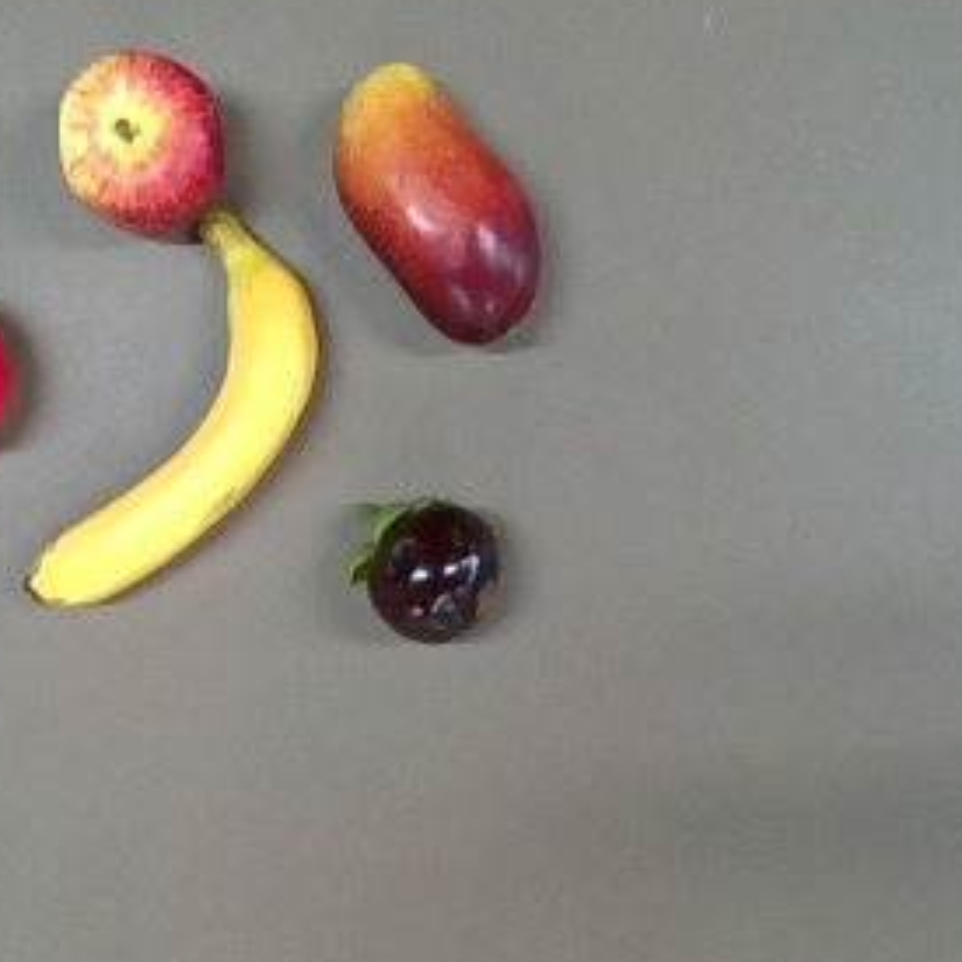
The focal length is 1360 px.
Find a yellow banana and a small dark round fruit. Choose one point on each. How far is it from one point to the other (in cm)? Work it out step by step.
Yellow banana: at (204, 432), depth ≈ 59.0 cm
Small dark round fruit: at (432, 568), depth ≈ 57.5 cm
Gap in the image plane ≈ 11.5 cm
Depth gap = 59.0 − 57.5 = 1.5 cm
Distance = √(gap in the image plane² + depth gap²) = √(11.5² + 1.5²) = 11.6 cm
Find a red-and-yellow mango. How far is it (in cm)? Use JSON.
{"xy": [439, 204], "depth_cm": 55.1}
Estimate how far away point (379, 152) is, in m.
0.554
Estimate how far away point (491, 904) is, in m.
0.645
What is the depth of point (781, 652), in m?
0.621
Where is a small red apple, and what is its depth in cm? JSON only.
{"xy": [141, 141], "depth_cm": 54.7}
